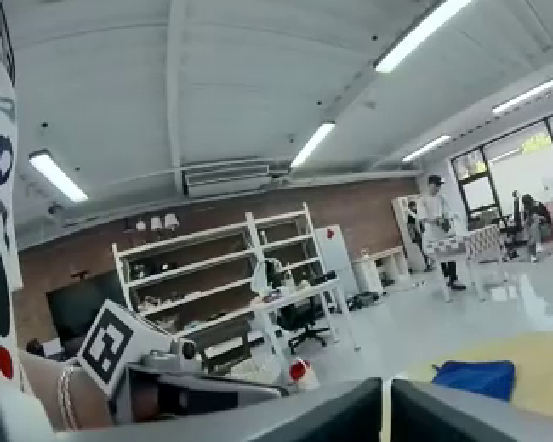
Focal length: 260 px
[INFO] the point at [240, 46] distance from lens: 7.7 ft
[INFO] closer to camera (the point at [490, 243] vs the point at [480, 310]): the point at [480, 310]
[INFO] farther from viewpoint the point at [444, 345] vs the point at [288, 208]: the point at [288, 208]
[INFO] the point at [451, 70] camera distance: 8.9 ft
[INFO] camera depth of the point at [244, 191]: 16.4 ft
